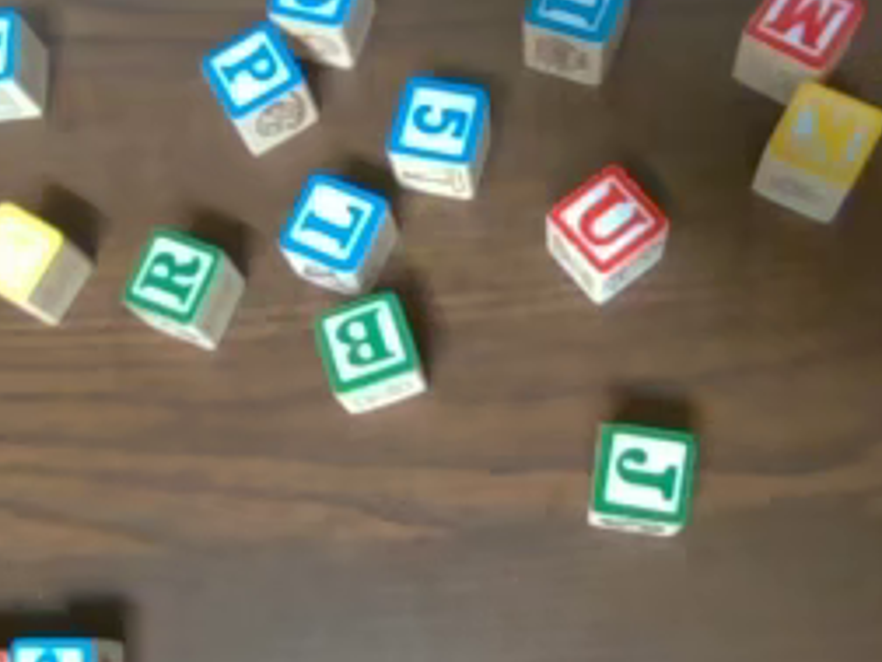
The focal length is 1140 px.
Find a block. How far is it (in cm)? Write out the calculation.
Location: (824, 138)
Opposite edges: (789, 208), (846, 95)
Span in pixels = sqrt((846 - 789)^2 + (208 - 95)^2) = 127 px
Physical span: about 4.0 cm
Distance = focal length * physical span / span in pixels = 1140 * 4.0 / 127 = 35.9 cm
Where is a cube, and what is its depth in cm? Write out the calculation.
Location: (645, 457)
Opposite edges: (637, 529), (649, 428)
Span in pixels = sqrt((649 - 637)^2 + (529 - 428)^2) = 102 px
Physical span: about 3.3 cm
Distance = focal length * physical span / span in pixels = 1140 * 3.3 / 102 = 36.9 cm
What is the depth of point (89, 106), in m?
0.46
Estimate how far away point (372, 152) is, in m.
0.43
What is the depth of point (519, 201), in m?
0.42
